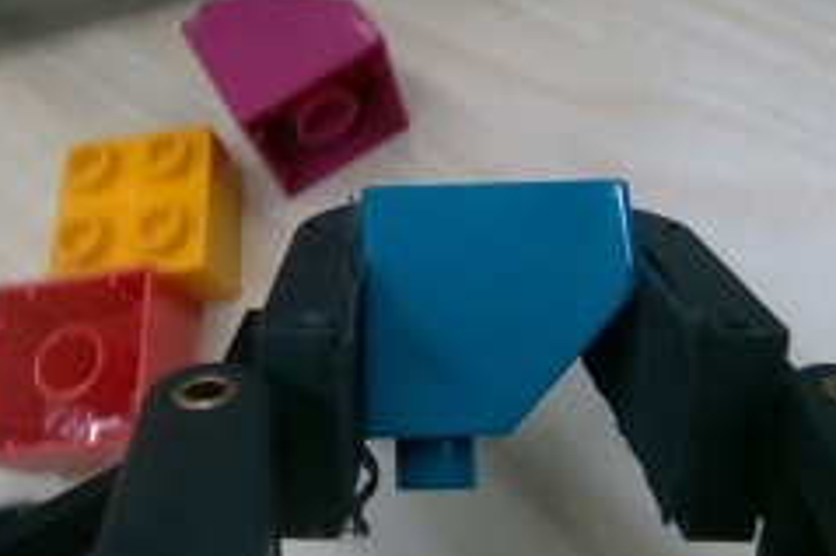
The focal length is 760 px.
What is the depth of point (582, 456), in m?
0.133
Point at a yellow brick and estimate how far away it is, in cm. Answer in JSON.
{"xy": [152, 187], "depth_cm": 14.9}
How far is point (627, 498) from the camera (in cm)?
12.9
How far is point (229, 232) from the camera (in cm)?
15.5
